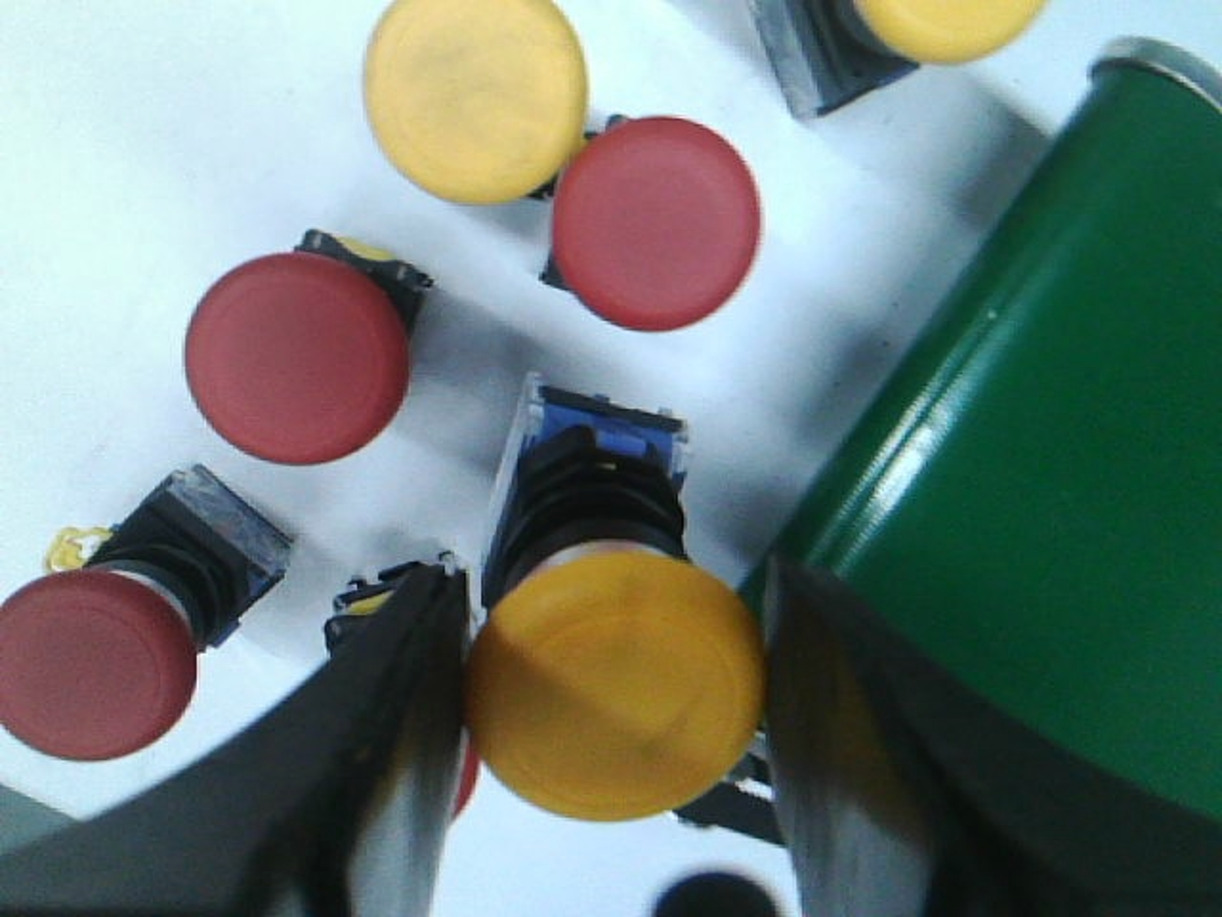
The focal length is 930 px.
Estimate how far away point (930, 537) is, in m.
0.191
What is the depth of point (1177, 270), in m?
0.183
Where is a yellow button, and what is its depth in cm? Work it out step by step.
Location: (472, 81)
Edges: (365, 101), (585, 101)
Apparent span = 585 - 365 = 220 px
Real span ≈ 3.7 cm
Distance from the camera = focal length · real span / apparent span = 930 · 3.7 / 220 = 15.6 cm
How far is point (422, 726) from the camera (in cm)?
9.8
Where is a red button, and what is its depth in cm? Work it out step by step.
Location: (655, 230)
Edges: (656, 117), (656, 329)
Apparent span = 329 - 117 = 212 px
Real span ≈ 3.7 cm
Distance from the camera = focal length · real span / apparent span = 930 · 3.7 / 212 = 16.2 cm
